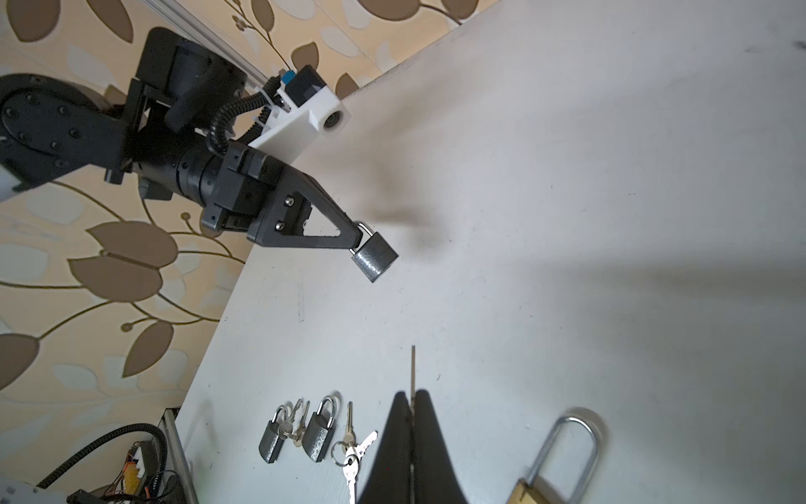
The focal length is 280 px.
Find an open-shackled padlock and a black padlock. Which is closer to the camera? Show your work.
Open-shackled padlock: pixel (376, 256), depth ≈ 24.0 cm
Black padlock: pixel (273, 439), depth ≈ 31.8 cm
Compare the depths: 24.0 < 31.8
Answer: open-shackled padlock
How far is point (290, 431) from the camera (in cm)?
30.9
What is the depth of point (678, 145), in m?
0.181
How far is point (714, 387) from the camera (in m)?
0.133
